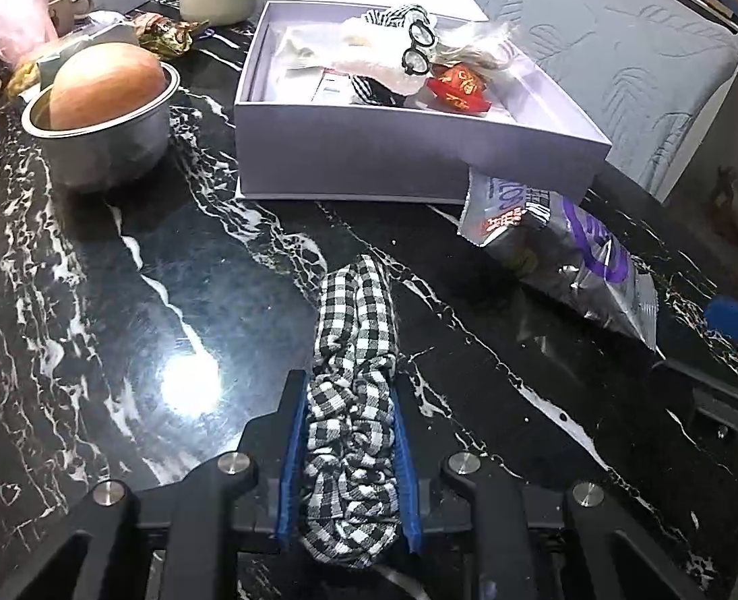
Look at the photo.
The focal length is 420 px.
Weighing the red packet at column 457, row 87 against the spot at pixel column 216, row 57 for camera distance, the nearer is the red packet at column 457, row 87.
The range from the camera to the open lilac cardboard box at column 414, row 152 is 8.1 in.
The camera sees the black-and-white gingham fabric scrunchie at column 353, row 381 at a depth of 4.3 in.
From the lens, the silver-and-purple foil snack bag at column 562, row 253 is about 6.9 in away.
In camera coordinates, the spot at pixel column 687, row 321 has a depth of 8.5 in.
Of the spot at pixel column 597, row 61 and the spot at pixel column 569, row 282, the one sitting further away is the spot at pixel column 597, row 61.
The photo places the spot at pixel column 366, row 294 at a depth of 5.0 in.
